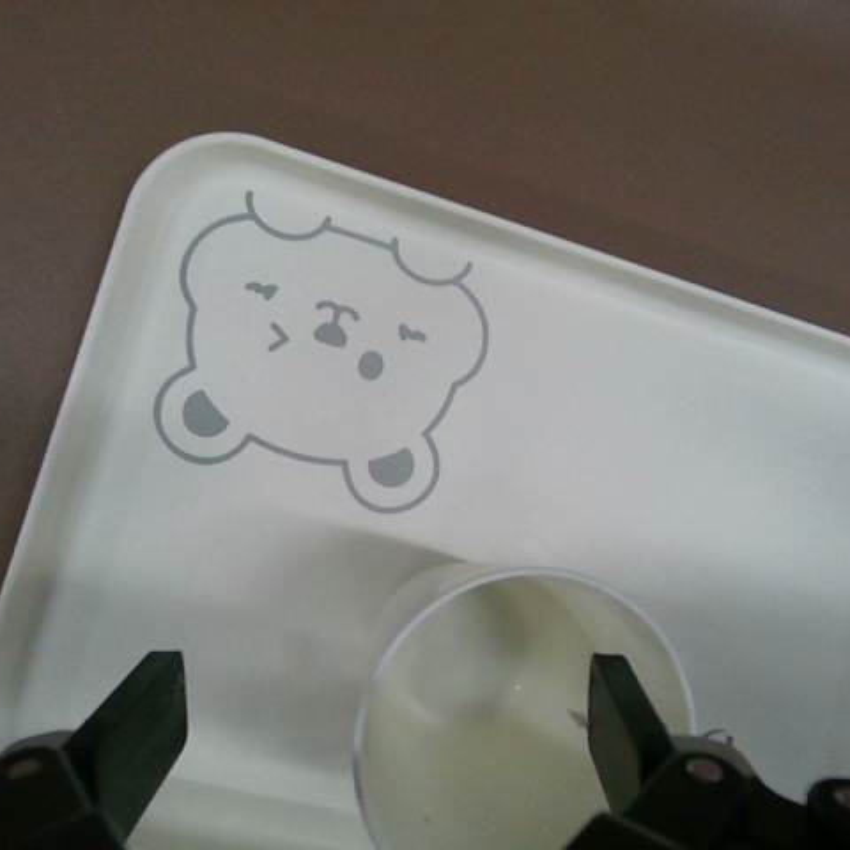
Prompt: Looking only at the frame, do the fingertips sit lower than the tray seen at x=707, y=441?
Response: Yes

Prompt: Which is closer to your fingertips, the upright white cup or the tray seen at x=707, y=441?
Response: The upright white cup

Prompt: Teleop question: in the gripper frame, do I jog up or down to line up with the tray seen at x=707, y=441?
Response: Up

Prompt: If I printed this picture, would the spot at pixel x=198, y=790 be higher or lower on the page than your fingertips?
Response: Lower

